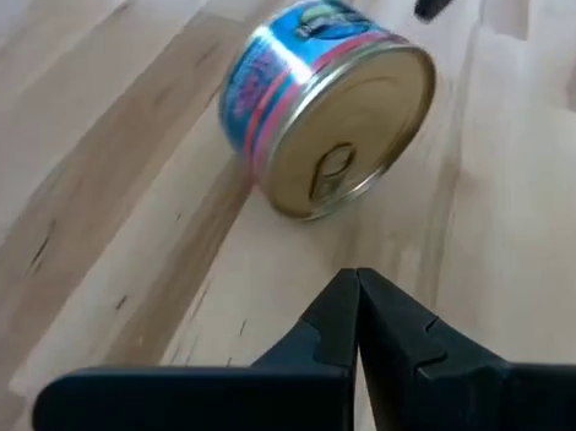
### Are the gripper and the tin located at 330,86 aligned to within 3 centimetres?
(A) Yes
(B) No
(B) No

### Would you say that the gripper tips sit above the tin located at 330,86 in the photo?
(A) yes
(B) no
(B) no

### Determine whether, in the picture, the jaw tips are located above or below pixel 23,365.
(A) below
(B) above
(B) above

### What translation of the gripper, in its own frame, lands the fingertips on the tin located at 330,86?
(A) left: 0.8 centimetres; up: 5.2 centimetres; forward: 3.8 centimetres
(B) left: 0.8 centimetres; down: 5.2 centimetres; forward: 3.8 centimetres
(A) left: 0.8 centimetres; up: 5.2 centimetres; forward: 3.8 centimetres

